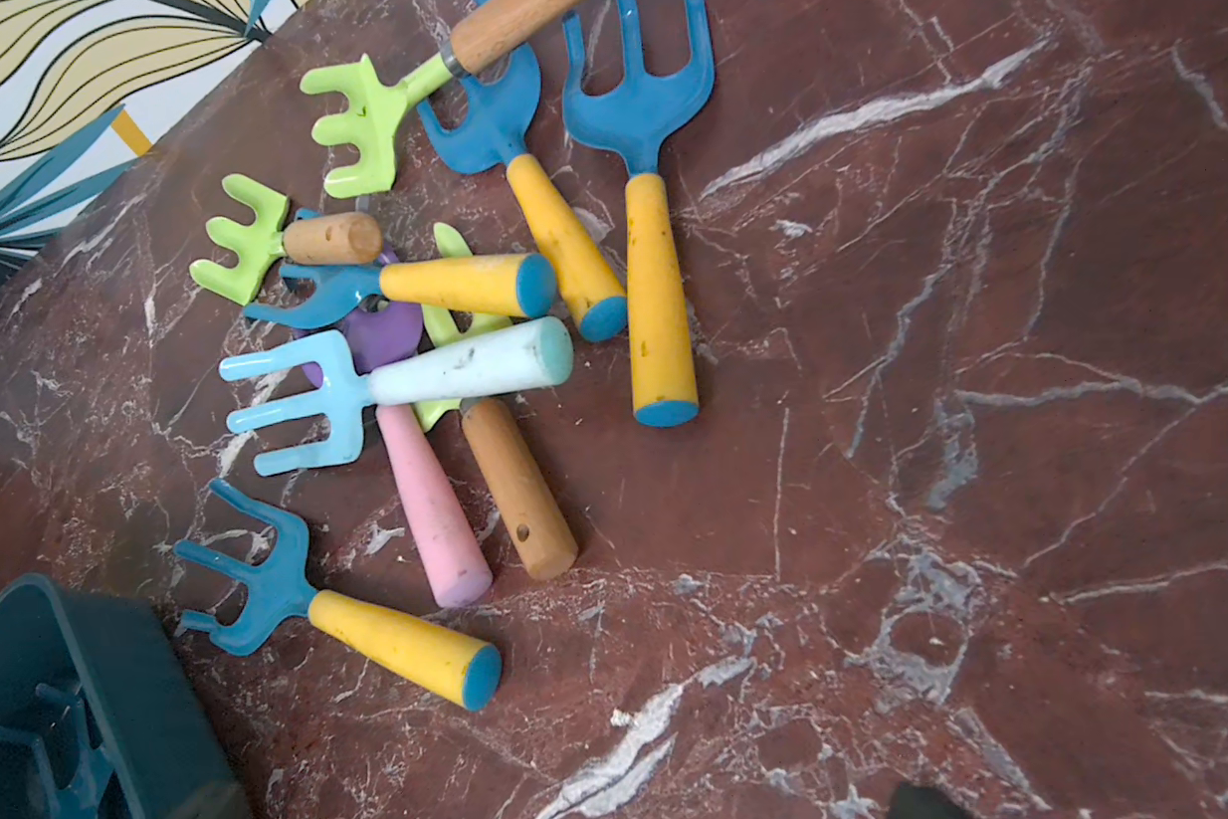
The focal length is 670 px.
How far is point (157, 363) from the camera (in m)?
0.482
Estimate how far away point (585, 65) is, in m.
0.347
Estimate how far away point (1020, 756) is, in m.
0.201
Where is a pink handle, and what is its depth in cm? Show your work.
Location: (436, 518)
Opposite edges: (395, 405), (470, 604)
Size in pixels = √((470 − 395)² + (604 − 405)²) = 213 px
Actual size ≈ 10.0 cm
Depth = focal length × actual size ÷ size in pixels = 670 × 10.0 ÷ 213 = 31.5 cm
